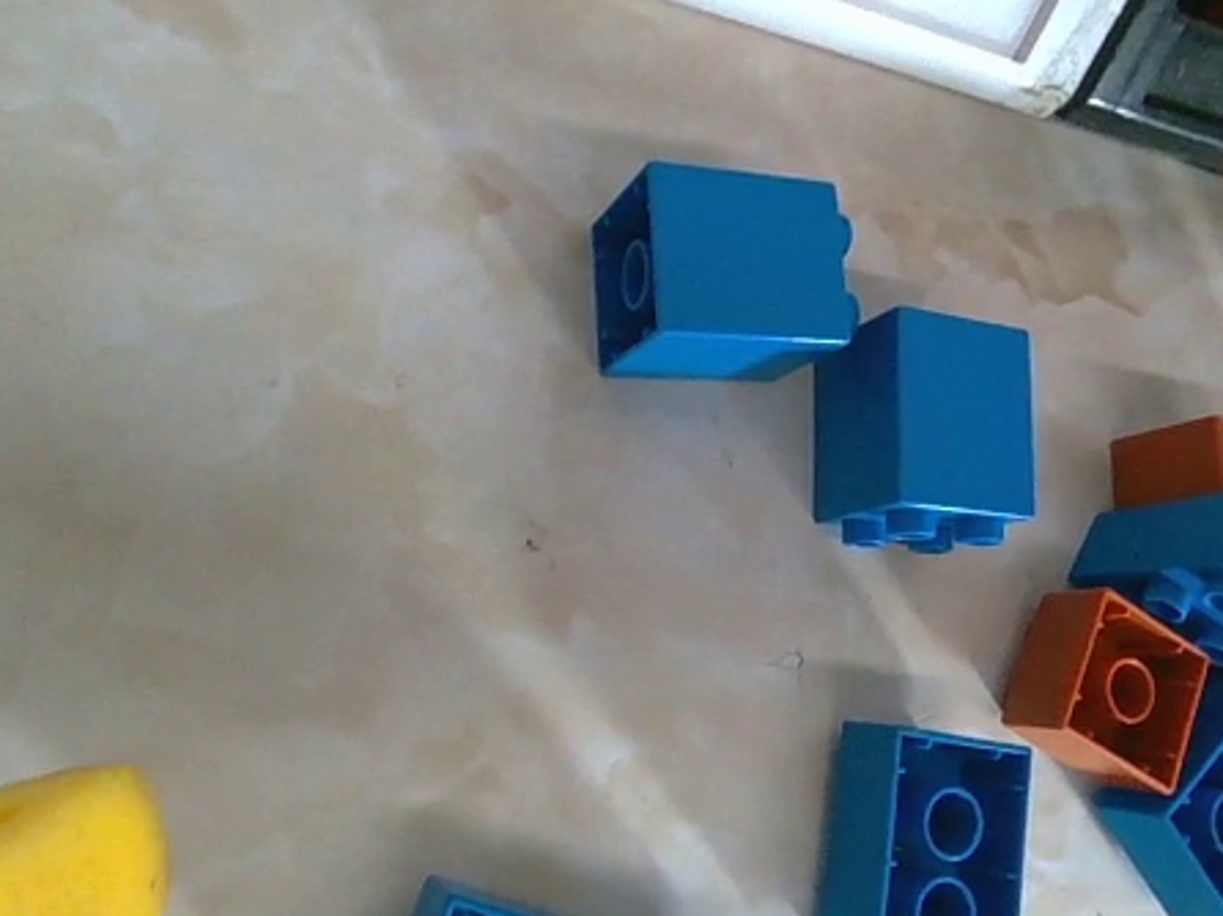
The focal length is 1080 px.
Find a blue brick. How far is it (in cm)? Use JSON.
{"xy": [925, 826], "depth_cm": 19.7}
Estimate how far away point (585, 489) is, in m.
0.206
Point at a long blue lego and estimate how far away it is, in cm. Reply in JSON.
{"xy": [719, 264], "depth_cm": 19.0}
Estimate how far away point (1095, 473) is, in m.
0.258
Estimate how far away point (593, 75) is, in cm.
22.4
